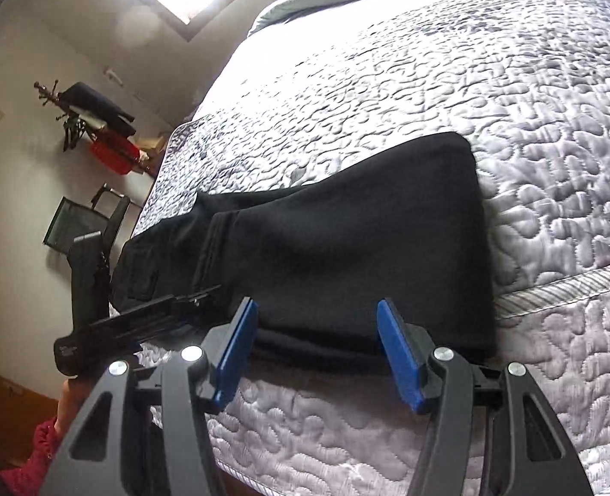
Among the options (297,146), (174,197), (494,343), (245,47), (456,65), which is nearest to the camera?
(494,343)

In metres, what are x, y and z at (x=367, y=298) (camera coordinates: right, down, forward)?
(0.038, 0.032, 0.159)

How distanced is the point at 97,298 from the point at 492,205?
30.8 centimetres

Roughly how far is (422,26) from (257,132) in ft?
1.182

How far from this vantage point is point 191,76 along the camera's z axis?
1858 millimetres

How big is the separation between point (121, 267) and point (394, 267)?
1.709 ft

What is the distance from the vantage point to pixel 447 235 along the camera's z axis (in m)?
0.141

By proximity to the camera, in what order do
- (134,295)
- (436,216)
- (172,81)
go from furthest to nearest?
(172,81)
(134,295)
(436,216)

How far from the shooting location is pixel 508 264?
0.134 metres

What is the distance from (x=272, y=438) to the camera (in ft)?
0.569

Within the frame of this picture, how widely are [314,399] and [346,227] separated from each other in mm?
130

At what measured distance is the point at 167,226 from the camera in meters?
0.368

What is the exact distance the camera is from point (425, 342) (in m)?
0.083

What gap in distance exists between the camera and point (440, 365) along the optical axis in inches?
2.73

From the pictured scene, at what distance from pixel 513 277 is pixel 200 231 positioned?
328 mm

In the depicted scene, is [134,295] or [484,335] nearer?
[484,335]

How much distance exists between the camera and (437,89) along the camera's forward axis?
0.216m

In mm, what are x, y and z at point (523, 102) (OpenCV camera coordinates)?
(195, -130, 147)

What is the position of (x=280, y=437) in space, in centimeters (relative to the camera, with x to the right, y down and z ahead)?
(-2.2, 15.2, 17.1)

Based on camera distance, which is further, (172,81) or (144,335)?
(172,81)

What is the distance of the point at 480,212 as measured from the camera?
13.7cm

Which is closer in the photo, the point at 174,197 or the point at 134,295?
the point at 134,295

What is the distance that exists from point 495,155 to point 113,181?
244.2 cm
